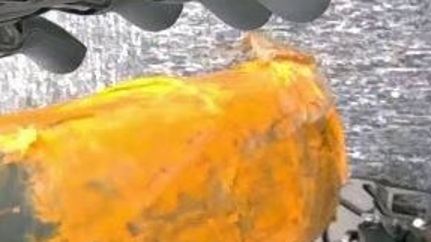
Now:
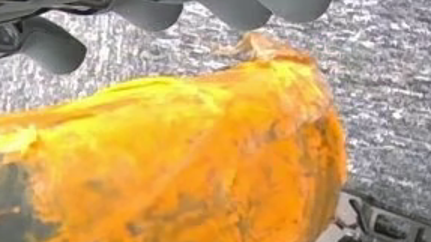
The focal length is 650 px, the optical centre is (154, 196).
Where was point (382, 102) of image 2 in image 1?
[378, 84]
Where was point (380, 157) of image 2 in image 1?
[386, 138]
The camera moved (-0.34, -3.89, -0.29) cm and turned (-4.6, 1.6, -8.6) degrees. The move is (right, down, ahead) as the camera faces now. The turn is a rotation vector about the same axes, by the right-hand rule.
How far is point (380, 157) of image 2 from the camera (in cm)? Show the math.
In image 1: (386, 138)
Lens distortion: small
With the camera's turn undone = (386, 138) rotated by (4.6, -1.6, 8.6) degrees = (378, 120)
Shift in y = 120 - 157 = -37 px
Pixels from centre = 120 - 196 = -76 px
Depth = (focal length · move down - pixels from centre · move ahead) / shift = (650 · (-3.89) - (-76) · (-0.29)) / (-37) = (-2528.5 - 22.04) / (-37) = -2550.54 / (-37) = 68.9 cm
